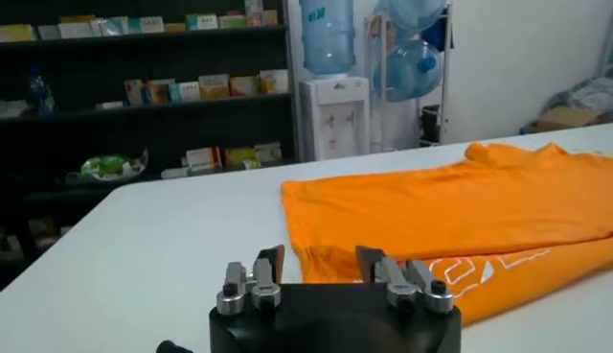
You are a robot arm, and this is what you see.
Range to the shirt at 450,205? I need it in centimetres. Its depth is about 41.3 centimetres.
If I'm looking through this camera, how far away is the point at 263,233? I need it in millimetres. Somewhere near 386 millimetres.
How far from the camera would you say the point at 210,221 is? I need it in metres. Around 0.427 metres.
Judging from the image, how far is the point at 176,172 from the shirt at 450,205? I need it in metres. roughly 1.520 metres
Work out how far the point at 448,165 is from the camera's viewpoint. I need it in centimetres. The point at 448,165 sits about 53.7 centimetres away.
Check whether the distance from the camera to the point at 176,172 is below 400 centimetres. Yes
